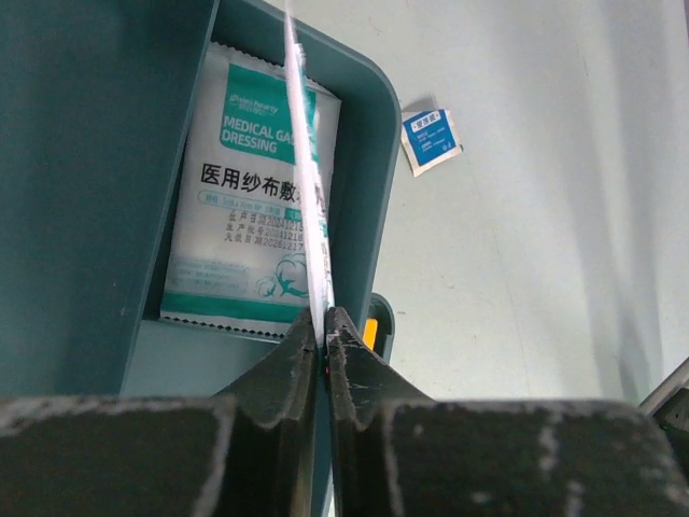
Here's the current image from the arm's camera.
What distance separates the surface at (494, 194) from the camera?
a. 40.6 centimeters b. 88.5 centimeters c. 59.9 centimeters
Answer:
a
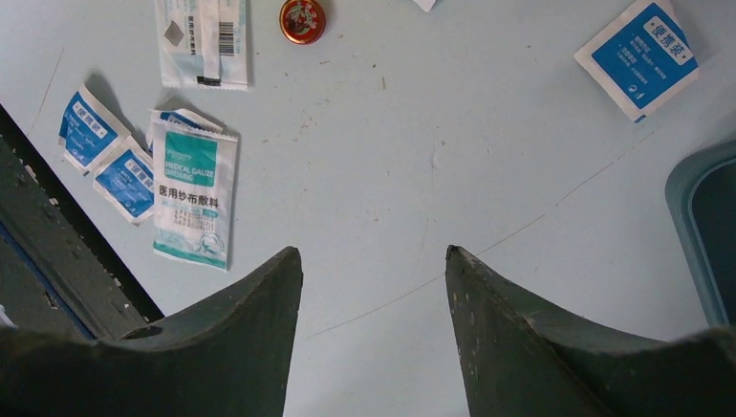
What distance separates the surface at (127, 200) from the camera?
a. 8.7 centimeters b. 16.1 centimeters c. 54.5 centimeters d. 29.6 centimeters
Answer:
d
